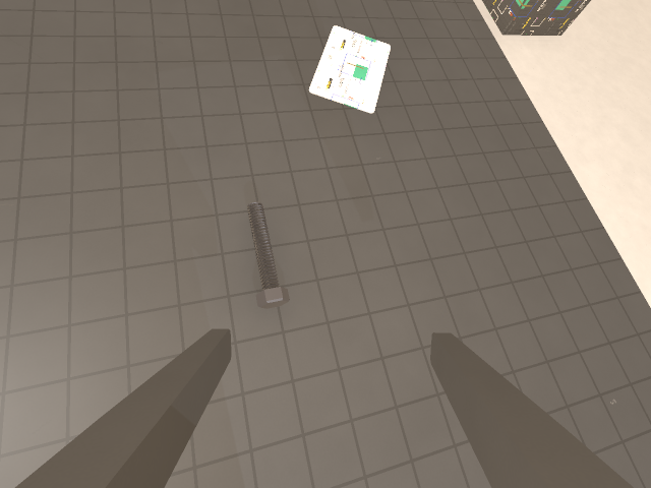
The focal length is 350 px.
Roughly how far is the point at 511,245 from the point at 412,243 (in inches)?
2.98

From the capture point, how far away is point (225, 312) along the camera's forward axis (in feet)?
0.639

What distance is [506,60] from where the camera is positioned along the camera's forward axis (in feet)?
1.101

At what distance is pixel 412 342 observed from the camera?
0.208 meters

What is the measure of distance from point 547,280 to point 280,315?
18.7 cm

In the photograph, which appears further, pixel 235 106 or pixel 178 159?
pixel 235 106

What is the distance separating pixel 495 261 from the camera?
9.52 inches

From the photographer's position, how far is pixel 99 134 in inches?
8.81

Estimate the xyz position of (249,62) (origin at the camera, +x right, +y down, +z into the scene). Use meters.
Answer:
(-0.059, -0.142, 0.273)

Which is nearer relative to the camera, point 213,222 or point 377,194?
point 213,222

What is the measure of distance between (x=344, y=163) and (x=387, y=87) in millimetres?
90

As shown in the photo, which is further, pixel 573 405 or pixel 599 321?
pixel 599 321

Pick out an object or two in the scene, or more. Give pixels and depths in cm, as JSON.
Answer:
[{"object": "bolt", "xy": [265, 260], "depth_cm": 19.9}, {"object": "card", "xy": [351, 69], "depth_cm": 29.0}]

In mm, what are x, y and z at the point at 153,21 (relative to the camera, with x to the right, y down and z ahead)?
(-134, -172, 271)

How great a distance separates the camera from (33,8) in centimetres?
25.4

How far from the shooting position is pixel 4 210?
0.194 meters

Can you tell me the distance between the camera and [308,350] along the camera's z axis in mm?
195

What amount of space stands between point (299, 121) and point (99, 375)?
200mm
